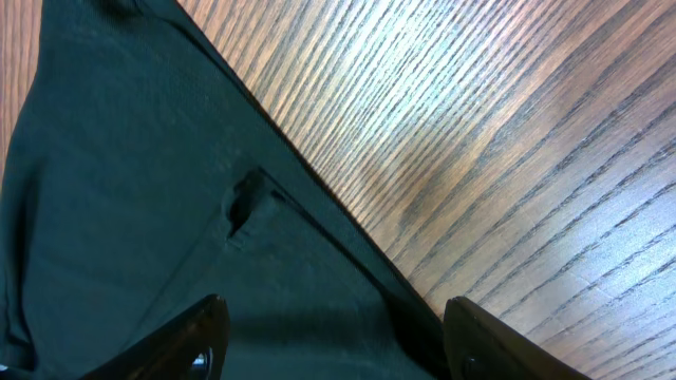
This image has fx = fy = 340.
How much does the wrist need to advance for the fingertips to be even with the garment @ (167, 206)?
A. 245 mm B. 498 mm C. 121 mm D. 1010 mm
C
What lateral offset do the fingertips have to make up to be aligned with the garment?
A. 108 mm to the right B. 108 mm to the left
B
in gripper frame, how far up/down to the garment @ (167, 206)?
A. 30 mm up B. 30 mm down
B
